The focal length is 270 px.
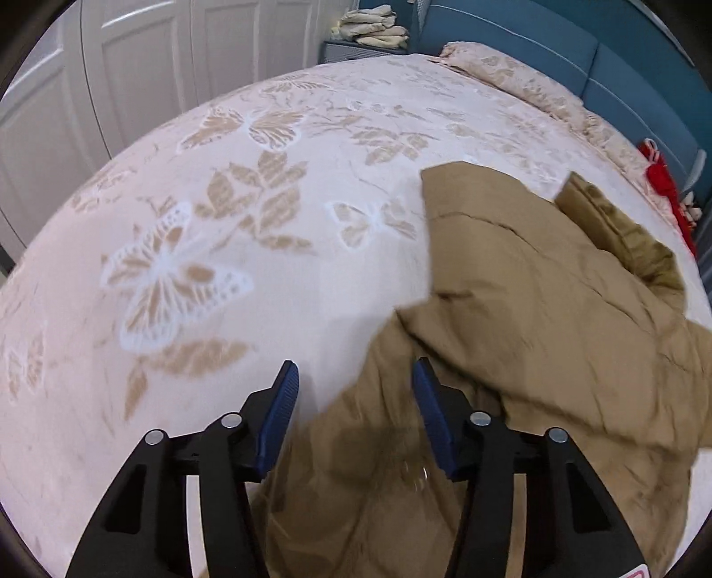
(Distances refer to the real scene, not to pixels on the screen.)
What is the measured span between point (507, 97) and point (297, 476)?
3.612 feet

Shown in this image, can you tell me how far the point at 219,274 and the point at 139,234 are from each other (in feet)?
0.279

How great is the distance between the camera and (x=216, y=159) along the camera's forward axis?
0.205m

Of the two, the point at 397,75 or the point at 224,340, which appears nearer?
the point at 224,340

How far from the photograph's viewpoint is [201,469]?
0.168ft

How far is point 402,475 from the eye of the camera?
0.098 meters

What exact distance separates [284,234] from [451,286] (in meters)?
0.108

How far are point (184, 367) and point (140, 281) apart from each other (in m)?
0.069

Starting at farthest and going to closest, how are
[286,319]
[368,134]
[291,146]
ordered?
[368,134] > [291,146] > [286,319]

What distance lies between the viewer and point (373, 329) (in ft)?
0.480

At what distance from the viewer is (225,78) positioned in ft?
2.403

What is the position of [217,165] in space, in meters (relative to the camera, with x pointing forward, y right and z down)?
(0.200, -0.124, -0.117)

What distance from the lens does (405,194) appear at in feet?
0.703

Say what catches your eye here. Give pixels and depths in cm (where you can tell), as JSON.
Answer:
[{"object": "bedspread", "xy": [186, 248], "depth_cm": 15.2}, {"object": "tan padded jacket", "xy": [547, 338], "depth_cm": 11.1}, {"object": "blue headboard", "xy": [534, 48]}]

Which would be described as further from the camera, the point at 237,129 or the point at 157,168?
the point at 237,129

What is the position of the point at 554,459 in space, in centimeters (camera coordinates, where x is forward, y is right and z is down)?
(5.2, 5.5, 4.5)

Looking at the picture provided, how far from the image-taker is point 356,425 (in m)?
0.105

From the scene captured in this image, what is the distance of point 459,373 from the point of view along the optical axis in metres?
0.119
